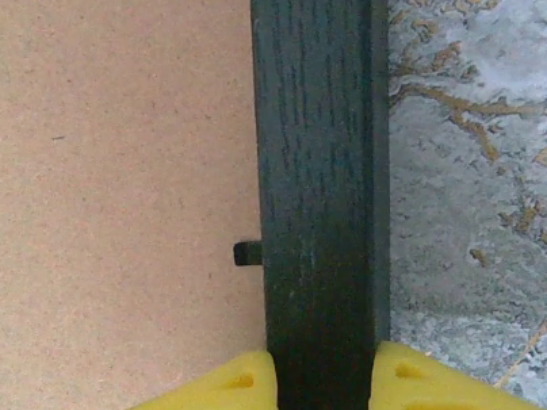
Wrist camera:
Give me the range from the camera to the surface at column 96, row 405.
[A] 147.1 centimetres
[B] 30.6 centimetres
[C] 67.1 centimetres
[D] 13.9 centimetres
[D] 13.9 centimetres

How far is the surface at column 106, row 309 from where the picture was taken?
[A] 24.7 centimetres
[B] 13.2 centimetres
[B] 13.2 centimetres

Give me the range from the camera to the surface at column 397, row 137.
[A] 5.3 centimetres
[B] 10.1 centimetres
[B] 10.1 centimetres

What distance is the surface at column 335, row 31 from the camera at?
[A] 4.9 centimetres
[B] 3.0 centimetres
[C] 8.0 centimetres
[C] 8.0 centimetres

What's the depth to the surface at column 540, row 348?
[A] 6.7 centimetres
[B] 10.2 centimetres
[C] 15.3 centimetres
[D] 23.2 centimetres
[B] 10.2 centimetres

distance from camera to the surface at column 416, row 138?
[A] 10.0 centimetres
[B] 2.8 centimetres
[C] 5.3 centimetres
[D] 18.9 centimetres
[A] 10.0 centimetres

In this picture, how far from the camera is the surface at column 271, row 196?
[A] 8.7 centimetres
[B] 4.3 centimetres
[A] 8.7 centimetres

